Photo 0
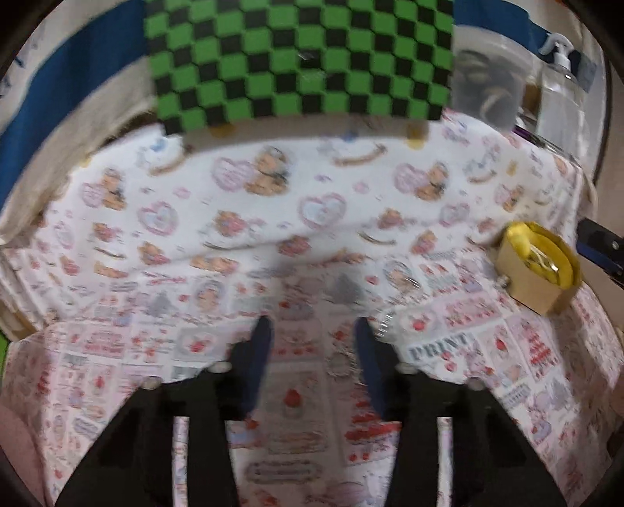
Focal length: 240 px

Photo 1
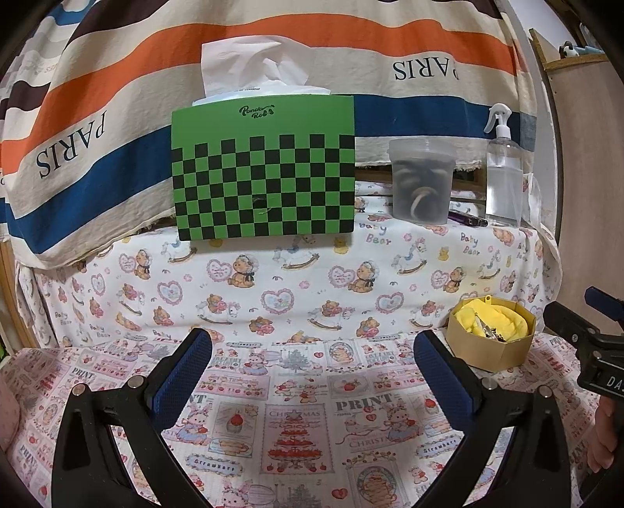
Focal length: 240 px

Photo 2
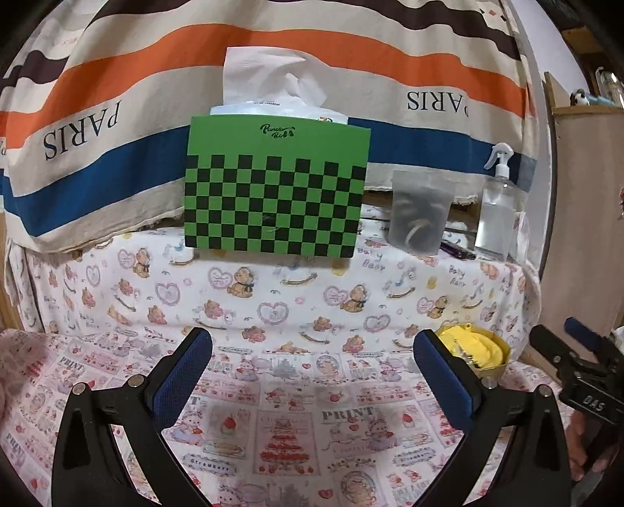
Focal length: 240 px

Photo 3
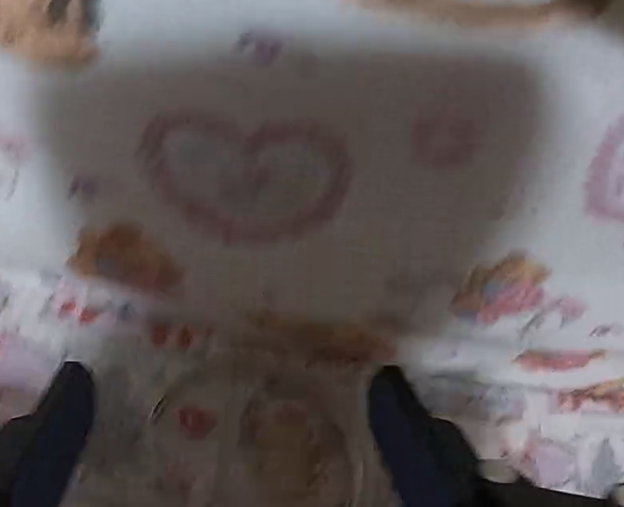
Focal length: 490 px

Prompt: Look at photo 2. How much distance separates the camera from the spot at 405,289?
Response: 11.4 inches

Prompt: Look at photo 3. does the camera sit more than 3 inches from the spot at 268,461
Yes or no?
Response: yes

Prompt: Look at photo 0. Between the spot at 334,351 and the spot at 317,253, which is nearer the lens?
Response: the spot at 334,351

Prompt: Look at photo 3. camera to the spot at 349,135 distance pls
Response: 3.0 inches

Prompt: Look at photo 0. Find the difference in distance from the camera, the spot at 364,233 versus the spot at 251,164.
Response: 2.4 inches

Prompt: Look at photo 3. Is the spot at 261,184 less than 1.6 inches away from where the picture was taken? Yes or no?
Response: no

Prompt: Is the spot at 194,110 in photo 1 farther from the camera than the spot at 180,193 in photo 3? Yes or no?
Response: yes

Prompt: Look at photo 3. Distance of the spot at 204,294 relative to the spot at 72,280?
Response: 1.6 inches

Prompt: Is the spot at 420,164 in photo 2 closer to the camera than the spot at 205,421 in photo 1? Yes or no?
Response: no

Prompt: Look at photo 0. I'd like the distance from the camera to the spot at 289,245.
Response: 8.3 inches

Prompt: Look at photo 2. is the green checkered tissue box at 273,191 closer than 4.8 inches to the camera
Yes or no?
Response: no

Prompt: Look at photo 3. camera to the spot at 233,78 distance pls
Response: 2.7 inches

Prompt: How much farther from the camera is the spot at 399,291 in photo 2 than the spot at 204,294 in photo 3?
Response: 6.9 inches

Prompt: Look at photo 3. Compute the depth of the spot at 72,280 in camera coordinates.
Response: 4.9 inches

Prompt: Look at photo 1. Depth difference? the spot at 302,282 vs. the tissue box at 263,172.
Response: 2.3 inches

